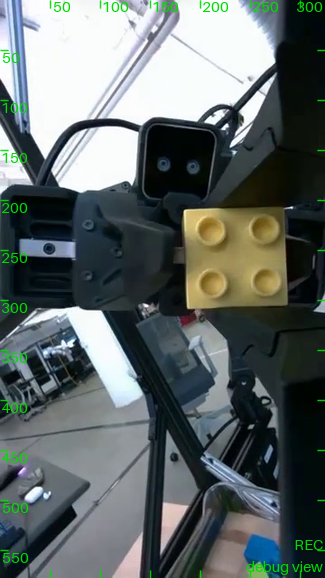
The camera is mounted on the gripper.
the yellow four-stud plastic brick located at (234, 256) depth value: 0.09 meters
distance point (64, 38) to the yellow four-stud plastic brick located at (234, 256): 3.03 meters
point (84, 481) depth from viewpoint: 0.78 meters
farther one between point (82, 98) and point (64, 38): Point (82, 98)
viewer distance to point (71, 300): 0.16 meters
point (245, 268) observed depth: 0.09 meters
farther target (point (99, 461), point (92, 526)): Point (99, 461)
